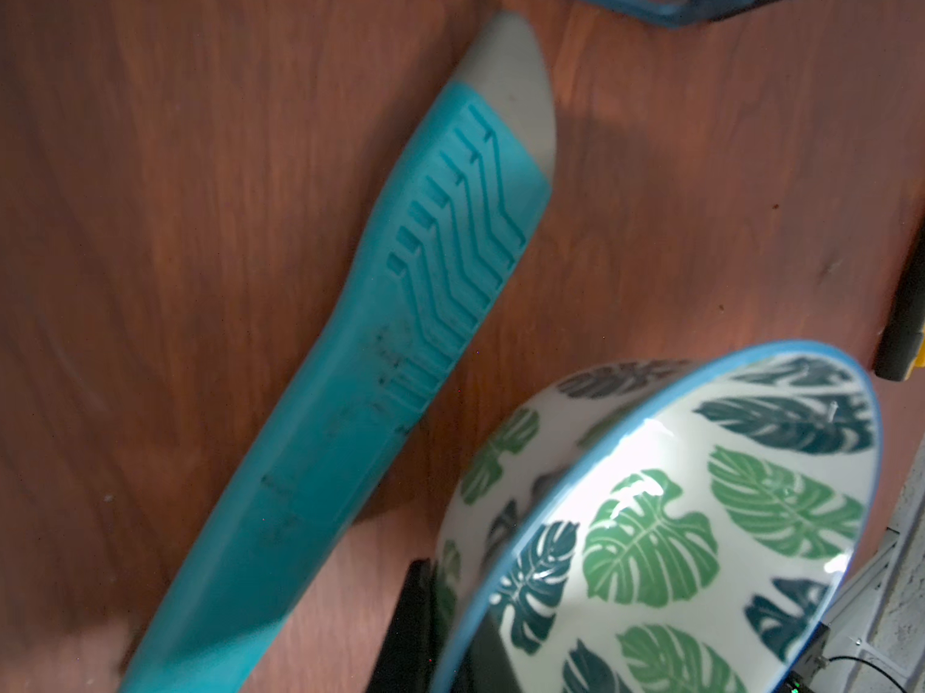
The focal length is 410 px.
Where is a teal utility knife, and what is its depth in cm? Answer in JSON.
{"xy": [463, 198], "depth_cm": 8.0}
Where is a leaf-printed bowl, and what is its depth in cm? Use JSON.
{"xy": [654, 524], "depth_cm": 13.7}
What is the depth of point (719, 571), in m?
0.130
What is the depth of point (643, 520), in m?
0.138
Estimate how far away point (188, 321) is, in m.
0.075
